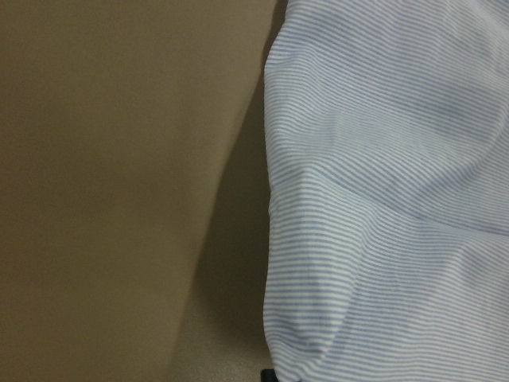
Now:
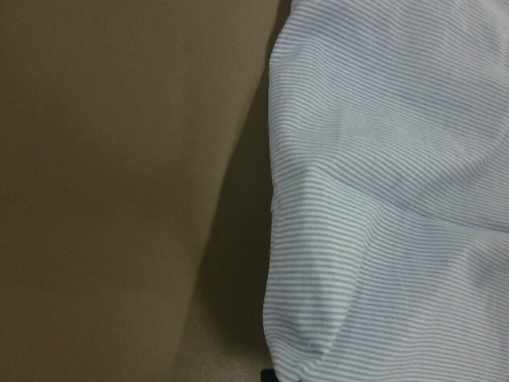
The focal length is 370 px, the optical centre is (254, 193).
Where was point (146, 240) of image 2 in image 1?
[145, 241]
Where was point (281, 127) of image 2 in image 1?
[277, 131]
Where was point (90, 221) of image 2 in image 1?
[90, 223]
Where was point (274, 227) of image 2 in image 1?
[272, 229]
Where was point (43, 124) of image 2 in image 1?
[45, 128]
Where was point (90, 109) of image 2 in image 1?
[90, 114]
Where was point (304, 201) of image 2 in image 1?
[301, 202]
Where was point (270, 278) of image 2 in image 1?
[269, 279]
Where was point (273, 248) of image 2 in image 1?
[272, 249]
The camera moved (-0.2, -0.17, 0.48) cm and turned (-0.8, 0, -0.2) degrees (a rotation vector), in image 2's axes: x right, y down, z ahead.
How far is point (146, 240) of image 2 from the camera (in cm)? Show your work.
In image 1: (145, 241)
Lens distortion: small
Corrected for the turn = (145, 241) rotated by (0.8, 0, 0.2) degrees = (145, 235)
Shift in y = 235 − 240 = -5 px, too small to triangulate
Depth ≈ 18.9 cm
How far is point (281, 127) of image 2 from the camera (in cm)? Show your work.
In image 1: (277, 131)
Lens distortion: small
Corrected for the turn = (277, 131) rotated by (0.8, 0, 0.2) degrees = (277, 126)
Shift in x = 277 − 281 = -4 px, too small to triangulate
Depth ≈ 19.2 cm
